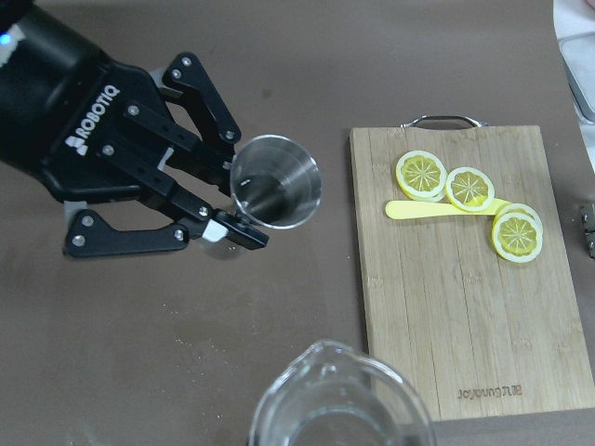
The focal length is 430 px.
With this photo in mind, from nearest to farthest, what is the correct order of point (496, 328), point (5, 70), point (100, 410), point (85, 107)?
point (5, 70)
point (85, 107)
point (100, 410)
point (496, 328)

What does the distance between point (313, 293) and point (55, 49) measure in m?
0.346

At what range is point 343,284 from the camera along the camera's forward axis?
0.481 meters

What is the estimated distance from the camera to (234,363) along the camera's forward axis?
17.68 inches

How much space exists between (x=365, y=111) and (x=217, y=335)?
1.059 ft

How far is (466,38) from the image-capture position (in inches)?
22.93

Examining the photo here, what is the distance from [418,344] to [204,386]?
227mm

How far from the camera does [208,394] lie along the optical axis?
43.9 centimetres

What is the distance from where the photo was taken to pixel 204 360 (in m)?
0.448

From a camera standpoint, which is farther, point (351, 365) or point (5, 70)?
point (351, 365)

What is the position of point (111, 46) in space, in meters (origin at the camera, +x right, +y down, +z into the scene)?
(-0.233, -0.217, 0.533)

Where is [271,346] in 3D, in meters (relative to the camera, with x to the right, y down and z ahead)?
(-0.029, 0.132, 0.457)

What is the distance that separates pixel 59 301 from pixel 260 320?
0.695ft

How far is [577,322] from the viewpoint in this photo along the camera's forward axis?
0.476 metres

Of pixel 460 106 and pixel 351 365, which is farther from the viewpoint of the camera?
pixel 460 106

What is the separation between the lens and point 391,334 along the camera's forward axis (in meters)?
0.456

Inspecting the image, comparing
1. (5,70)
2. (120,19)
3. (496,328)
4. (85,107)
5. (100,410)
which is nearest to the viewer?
(5,70)

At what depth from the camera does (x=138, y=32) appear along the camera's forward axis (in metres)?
0.541

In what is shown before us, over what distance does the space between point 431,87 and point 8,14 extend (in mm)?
484

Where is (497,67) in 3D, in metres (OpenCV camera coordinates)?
(0.266, -0.207, 0.574)

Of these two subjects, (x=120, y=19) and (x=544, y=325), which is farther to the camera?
(x=120, y=19)

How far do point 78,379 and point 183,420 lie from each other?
0.373 ft

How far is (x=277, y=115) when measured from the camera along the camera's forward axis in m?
0.528
